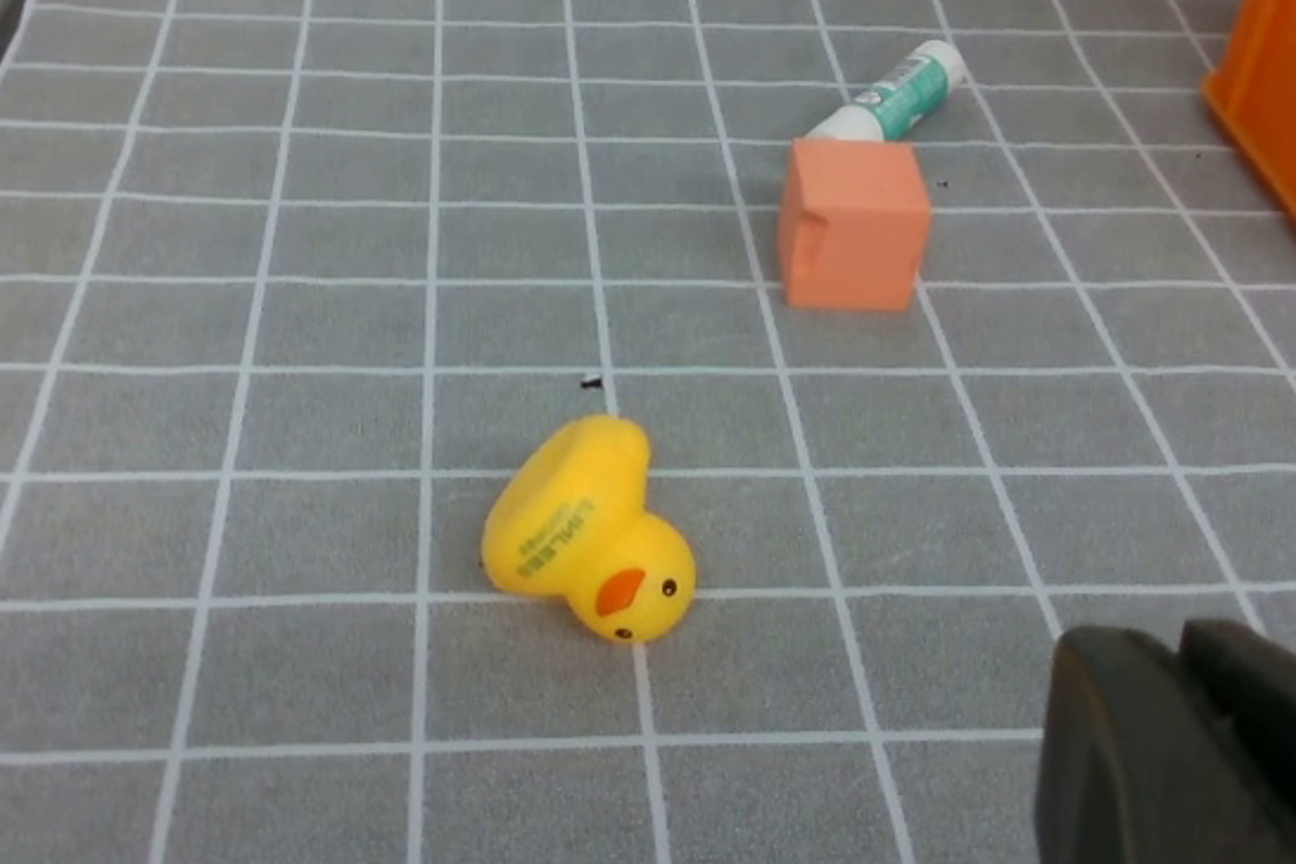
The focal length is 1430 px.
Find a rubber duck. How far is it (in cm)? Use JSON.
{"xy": [570, 528], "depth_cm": 29.8}
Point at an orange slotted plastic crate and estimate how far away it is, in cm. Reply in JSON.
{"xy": [1287, 93], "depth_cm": 45.2}
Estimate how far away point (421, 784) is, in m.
0.279
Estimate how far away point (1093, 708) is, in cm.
10.0
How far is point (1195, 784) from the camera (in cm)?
8.5
